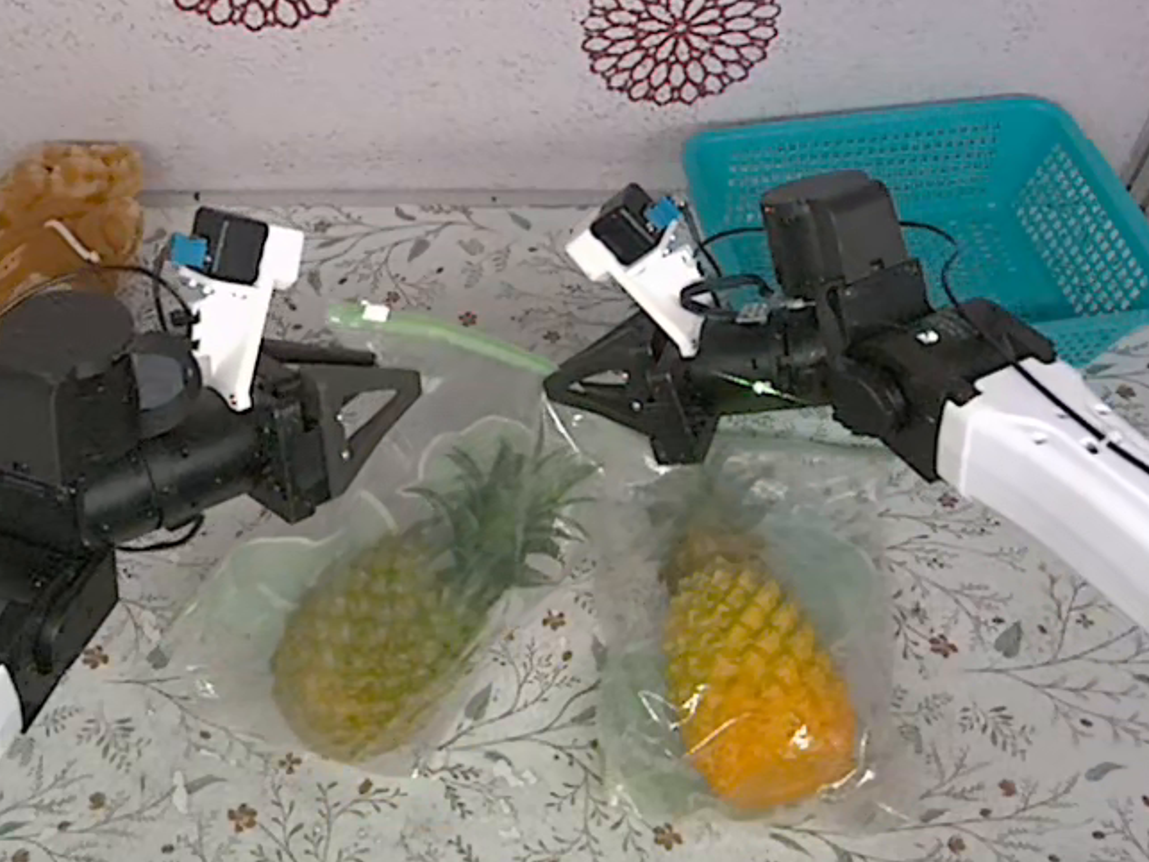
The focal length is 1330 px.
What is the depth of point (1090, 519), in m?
0.544
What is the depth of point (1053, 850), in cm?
86.4
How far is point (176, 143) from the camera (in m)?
1.233
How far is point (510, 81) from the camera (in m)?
1.188
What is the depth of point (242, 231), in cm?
62.9
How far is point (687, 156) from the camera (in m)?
1.134
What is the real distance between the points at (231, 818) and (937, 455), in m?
0.526
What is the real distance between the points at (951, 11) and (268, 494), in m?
0.787
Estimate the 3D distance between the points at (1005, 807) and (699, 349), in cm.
41.5
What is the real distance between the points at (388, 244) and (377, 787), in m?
0.500
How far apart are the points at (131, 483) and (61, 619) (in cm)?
8.1
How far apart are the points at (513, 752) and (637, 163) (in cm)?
58.7
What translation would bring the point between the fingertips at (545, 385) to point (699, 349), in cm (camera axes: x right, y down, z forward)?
7.9, -2.3, -7.4
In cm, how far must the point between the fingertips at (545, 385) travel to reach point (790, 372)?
15.3
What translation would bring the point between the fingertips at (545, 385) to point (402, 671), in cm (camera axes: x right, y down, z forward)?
-8.7, 17.8, 2.0
